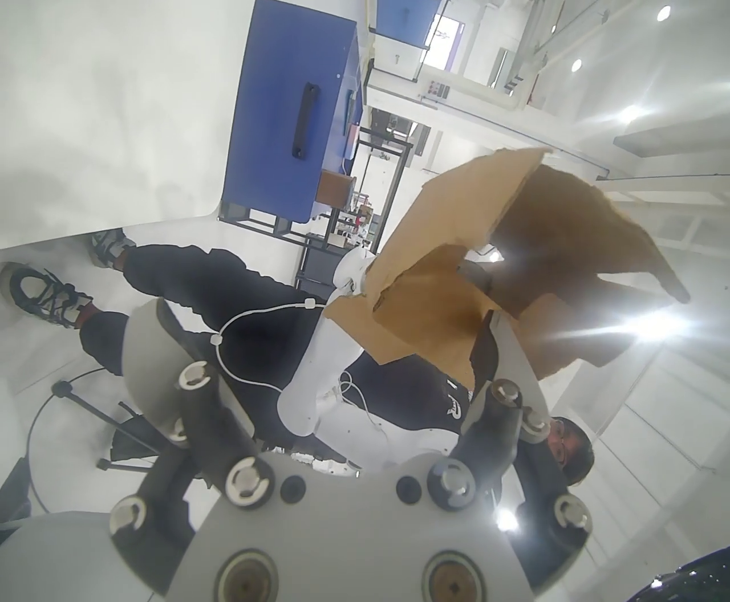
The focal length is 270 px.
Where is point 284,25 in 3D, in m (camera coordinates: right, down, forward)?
(-0.132, -0.521, 0.483)

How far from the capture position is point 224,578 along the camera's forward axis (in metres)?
0.045

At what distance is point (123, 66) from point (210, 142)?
186 mm

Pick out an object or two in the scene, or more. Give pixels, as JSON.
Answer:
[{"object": "carton", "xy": [457, 239]}]

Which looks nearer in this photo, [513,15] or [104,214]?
[104,214]

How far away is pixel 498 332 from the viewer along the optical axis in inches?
4.25

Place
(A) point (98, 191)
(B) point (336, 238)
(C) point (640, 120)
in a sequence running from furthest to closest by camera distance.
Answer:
(C) point (640, 120), (B) point (336, 238), (A) point (98, 191)

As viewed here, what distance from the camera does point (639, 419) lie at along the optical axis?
3.566 m

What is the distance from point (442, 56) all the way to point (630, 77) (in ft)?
10.464

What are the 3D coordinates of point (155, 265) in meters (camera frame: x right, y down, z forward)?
(-0.632, -0.113, 0.845)

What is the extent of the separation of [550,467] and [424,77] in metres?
6.565

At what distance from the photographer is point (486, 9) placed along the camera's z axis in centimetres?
462.3

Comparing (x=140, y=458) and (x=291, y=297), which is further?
(x=140, y=458)

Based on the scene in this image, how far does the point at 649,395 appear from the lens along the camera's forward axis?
11.564ft

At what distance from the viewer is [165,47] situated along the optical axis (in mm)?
280

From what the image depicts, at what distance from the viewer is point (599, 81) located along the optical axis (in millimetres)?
3981

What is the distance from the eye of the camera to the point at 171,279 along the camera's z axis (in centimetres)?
82.3

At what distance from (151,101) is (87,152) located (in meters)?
0.103
